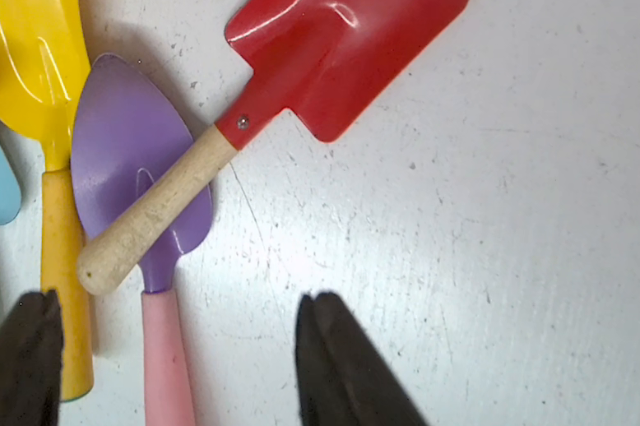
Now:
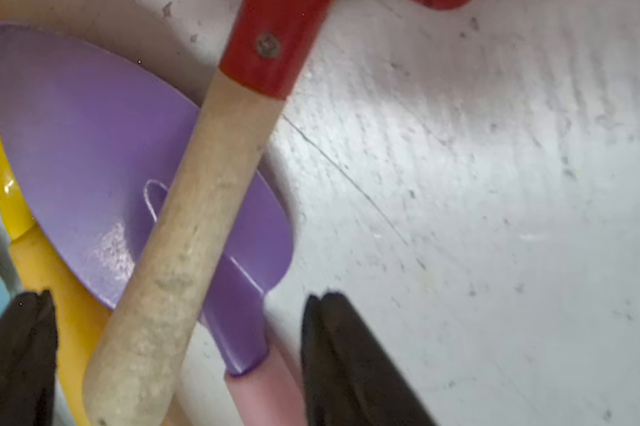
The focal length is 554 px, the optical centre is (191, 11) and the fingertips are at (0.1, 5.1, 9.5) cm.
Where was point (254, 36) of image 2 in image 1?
[236, 115]
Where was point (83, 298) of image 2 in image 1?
[74, 220]
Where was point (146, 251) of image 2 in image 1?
[144, 196]
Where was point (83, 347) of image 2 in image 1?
[66, 247]
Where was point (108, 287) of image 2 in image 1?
[91, 218]
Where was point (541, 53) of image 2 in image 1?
[353, 179]
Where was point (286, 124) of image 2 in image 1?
[230, 166]
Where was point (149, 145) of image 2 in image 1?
[155, 148]
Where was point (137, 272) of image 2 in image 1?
[133, 206]
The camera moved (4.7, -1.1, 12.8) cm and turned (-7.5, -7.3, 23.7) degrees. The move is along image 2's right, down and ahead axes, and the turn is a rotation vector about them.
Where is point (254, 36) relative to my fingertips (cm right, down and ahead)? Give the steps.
Same point in image 1: (236, 115)
Lens distortion: small, but non-square pixels can throw off triangulation
Depth ≈ 12.1 cm
Right of the camera = (x - centre x) * depth / focal length = (254 - 191) * 12.1 / 554 = 1.4 cm
Down from the camera = (y - centre y) * depth / focal length = (36 - 11) * 12.1 / 554 = 0.5 cm
From the fingertips = (right, down, depth) - fingertips = (1.4, 0.5, 12.1) - (0.1, 5.1, 9.5) = (1.3, -4.6, 2.6) cm
Would closing now pinch that exact spot? no
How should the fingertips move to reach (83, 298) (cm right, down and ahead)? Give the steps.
Same point in image 1: (74, 220)
Lens distortion: small
Without the rotation = (74, 220) rotated by (7.5, 7.3, -23.7) degrees = (222, 154)
Parallax in y = 154 - 298 = -144 px
Pixels from centre = 154 - 11 = 143 px
Depth = (focal length * move down - pixels from centre * move ahead) / parallax = (554 * (-1.1) - 143 * 12.8) / (-144) = (-609.4 - 1830.4) / (-144) = -2439.8 / (-144) = 16.9 cm
Right of the camera ≈ -3.3 cm
Down from the camera ≈ 8.2 cm
From the fingertips = (right, down, depth) - fingertips = (-3.3, 8.2, 16.9) - (0.1, 5.1, 9.5) = (-3.4, 3.1, 7.4) cm
Would closing now pinch that exact spot? no
